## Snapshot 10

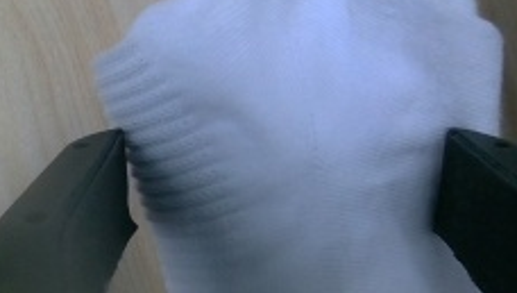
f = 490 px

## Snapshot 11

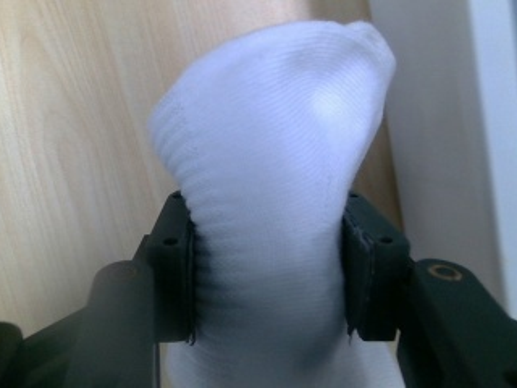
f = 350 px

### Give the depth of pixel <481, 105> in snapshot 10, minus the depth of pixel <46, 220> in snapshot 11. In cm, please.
-6.7

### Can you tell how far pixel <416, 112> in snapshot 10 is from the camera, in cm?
9.4

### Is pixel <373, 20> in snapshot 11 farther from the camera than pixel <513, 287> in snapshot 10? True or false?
true

